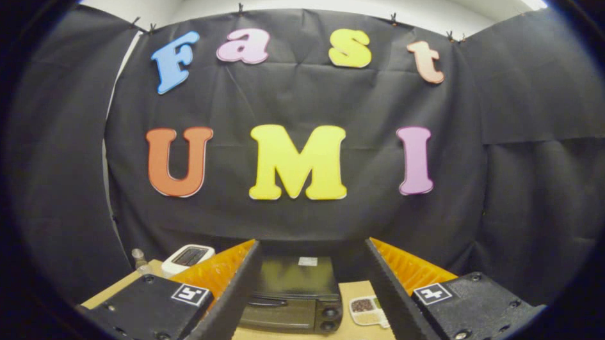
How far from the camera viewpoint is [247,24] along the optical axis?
2.324 ft

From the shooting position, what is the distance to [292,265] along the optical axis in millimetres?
503

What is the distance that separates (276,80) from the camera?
733mm

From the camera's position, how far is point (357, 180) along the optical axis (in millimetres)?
732

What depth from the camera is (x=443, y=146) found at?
716 millimetres

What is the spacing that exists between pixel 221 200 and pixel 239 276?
2.237ft

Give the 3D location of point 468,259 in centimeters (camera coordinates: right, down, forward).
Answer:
(85.9, 56.2, 69.9)

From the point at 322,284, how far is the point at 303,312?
0.104m

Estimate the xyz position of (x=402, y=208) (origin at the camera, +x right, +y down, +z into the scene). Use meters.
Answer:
(0.382, 0.172, 0.717)

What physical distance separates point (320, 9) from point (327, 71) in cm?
46.8

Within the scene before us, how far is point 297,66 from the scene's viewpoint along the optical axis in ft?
2.403

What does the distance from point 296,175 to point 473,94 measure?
995 mm

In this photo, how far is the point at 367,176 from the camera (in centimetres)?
73.0

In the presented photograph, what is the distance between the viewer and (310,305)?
0.326 meters

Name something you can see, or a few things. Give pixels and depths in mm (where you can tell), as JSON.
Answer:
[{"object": "toaster oven", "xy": [292, 302], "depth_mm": 336}, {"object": "small clear bottle", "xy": [139, 260]}]
